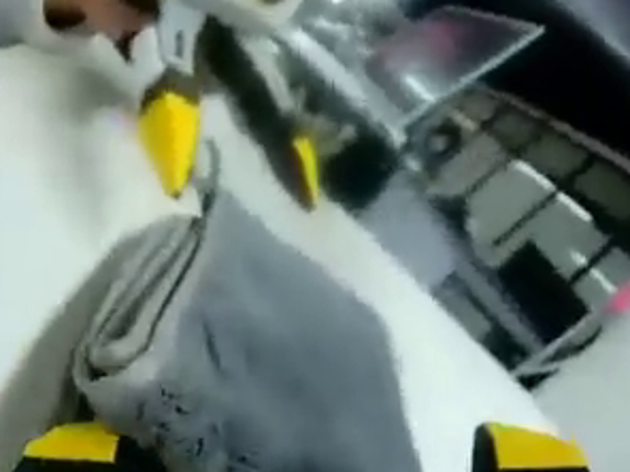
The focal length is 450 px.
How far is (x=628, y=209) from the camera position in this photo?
3310mm

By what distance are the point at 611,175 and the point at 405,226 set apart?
2609mm

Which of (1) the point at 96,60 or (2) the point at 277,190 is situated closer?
(1) the point at 96,60

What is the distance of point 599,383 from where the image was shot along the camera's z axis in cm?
215.4

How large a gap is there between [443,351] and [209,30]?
0.473 m

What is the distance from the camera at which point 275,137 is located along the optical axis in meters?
0.302

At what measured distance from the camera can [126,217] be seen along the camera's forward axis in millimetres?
233

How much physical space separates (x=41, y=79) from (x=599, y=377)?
282.2 centimetres

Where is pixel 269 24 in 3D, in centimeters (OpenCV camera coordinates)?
(-2.8, -13.5, 26.6)

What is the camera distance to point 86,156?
238 mm

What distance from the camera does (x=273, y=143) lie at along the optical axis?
0.304 metres

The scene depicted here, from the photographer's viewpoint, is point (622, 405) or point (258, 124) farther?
point (622, 405)

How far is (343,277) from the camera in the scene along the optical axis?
0.453 metres

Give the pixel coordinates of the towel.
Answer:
[264, 381]

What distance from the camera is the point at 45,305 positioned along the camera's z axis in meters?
0.150

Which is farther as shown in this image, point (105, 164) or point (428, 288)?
point (428, 288)

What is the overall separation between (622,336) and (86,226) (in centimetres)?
284.5

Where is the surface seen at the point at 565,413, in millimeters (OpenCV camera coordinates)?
(1467, 1041, 2211)
